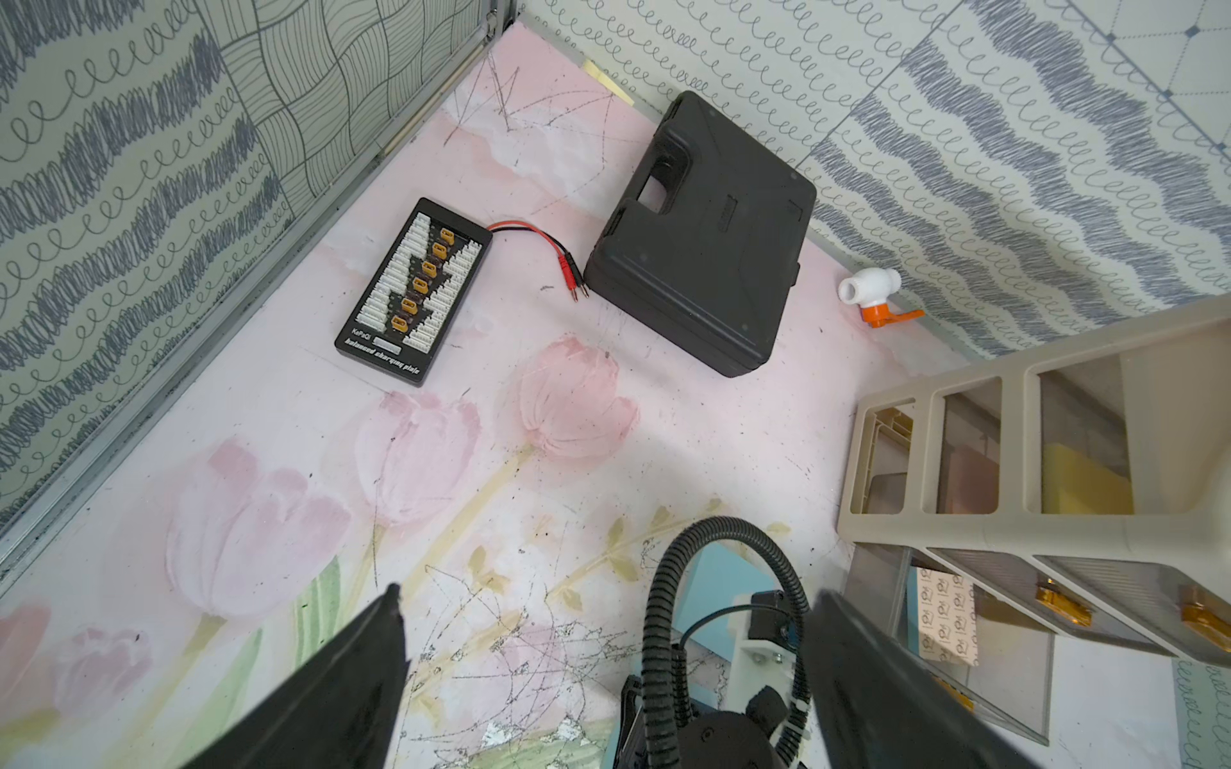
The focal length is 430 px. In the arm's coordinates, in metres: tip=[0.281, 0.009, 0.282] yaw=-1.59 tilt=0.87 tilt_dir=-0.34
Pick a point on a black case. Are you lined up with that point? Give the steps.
Black case: pixel (699, 265)
Going straight down, the gripper lands at: (489, 562)
Error right in the picture: about 0.160 m
Error up in the picture: about 0.234 m
Picture right, in the arm's axes = (cos(yaw), sin(yaw)) = (cos(-1.59), sin(-1.59)) = (-0.019, -1.000)
Picture up, in the arm's axes = (-sin(yaw), cos(yaw)) = (1.000, -0.019)
Move = error right * picture right + error up * picture up = 0.160 * (-0.019, -1.000) + 0.234 * (1.000, -0.019) = (0.231, -0.164) m
Target = tip + move = (0.281, 0.009) + (0.231, -0.164) = (0.512, -0.155) m
Distance to move = sqrt(0.231^2 + (-0.164)^2) = 0.283 m
Lined up (within 0.02 m)? 0.283 >= 0.02, so no
